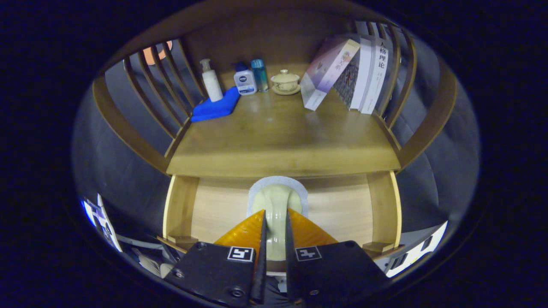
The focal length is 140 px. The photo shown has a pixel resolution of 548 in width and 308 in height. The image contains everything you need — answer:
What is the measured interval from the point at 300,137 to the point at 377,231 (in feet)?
1.03

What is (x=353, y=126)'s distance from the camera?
0.903 feet

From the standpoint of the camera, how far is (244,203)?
309mm

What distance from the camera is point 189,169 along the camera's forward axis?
9.88 inches

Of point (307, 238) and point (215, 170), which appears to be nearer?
point (307, 238)

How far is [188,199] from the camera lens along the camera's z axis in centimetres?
29.2

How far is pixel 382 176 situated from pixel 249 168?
280 mm

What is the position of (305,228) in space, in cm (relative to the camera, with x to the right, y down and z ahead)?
(2.2, 6.5, 9.2)

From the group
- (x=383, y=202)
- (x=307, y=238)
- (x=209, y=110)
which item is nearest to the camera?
(x=307, y=238)

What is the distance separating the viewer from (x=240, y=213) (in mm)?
294

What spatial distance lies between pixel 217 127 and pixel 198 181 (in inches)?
7.39

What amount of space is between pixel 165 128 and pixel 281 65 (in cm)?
38.5

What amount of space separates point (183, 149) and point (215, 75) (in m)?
0.28

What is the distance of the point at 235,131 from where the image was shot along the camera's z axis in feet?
0.99

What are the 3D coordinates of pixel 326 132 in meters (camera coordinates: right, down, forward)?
(0.103, -0.057, 0.273)

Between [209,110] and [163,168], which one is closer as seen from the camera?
[163,168]

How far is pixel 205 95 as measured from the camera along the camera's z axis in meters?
0.41

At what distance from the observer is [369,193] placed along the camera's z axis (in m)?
0.28

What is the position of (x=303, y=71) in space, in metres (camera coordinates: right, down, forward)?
(0.080, -0.304, 0.348)

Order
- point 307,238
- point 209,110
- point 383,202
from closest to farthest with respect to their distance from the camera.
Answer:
point 307,238
point 383,202
point 209,110

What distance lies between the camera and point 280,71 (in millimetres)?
352

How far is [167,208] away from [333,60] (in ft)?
1.64

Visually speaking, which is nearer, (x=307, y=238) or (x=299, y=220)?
(x=307, y=238)
